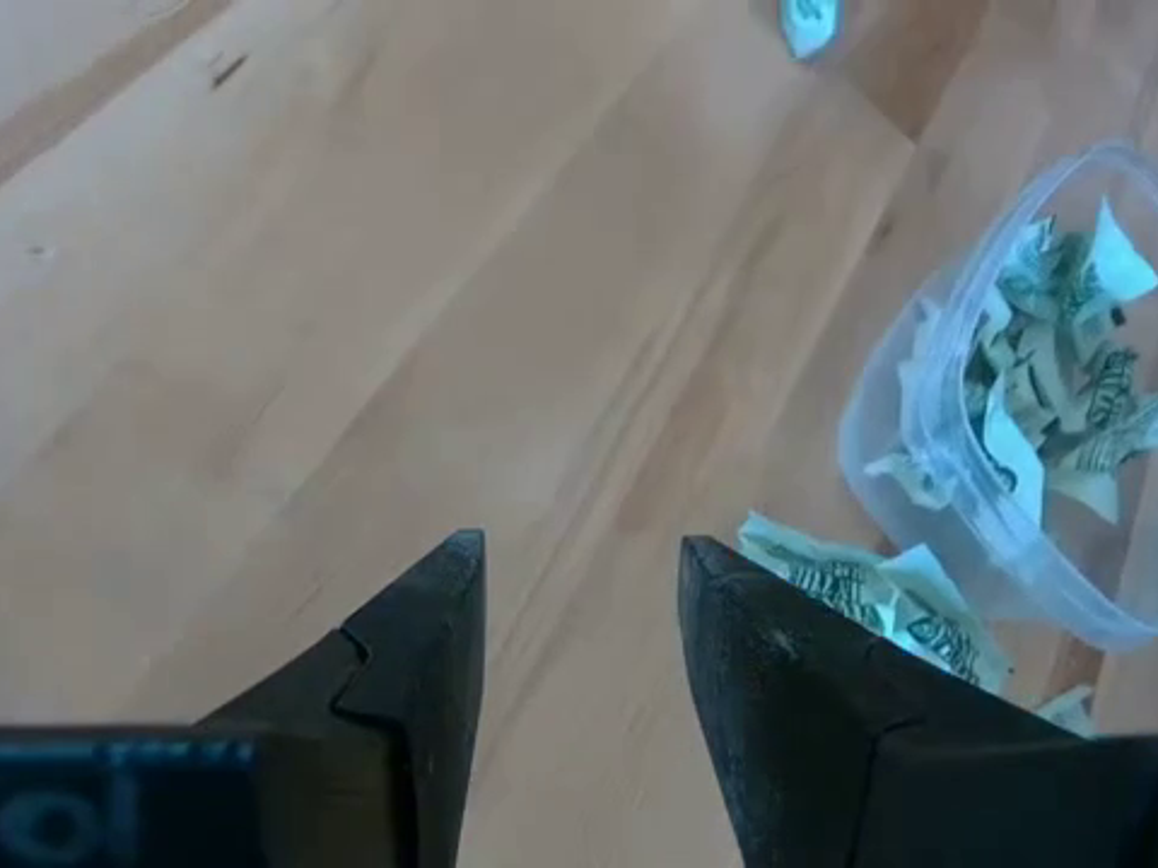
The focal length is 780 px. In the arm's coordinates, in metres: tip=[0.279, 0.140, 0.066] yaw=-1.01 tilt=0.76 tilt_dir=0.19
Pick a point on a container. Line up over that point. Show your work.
Container: pixel (1033, 575)
Going straight down, the gripper lands at: (464, 631)
Error right in the picture ≈ 0.121 m
Error up in the picture ≈ 0.012 m
Picture right, in the arm's axes = (cos(yaw), sin(yaw)) = (cos(-1.01), sin(-1.01)) = (0.532, -0.847)
Picture up, in the arm's axes = (-sin(yaw), cos(yaw)) = (0.847, 0.532)
Move = error right * picture right + error up * picture up = 0.121 * (0.532, -0.847) + 0.012 * (0.847, 0.532) = (0.075, -0.096) m
Goal = tip + move = (0.279, 0.140) + (0.075, -0.096) = (0.354, 0.044) m
Distance to move = sqrt(0.075^2 + (-0.096)^2) = 0.122 m
Lined up before the move (within 0.02 m)? 0.122 >= 0.02, so no
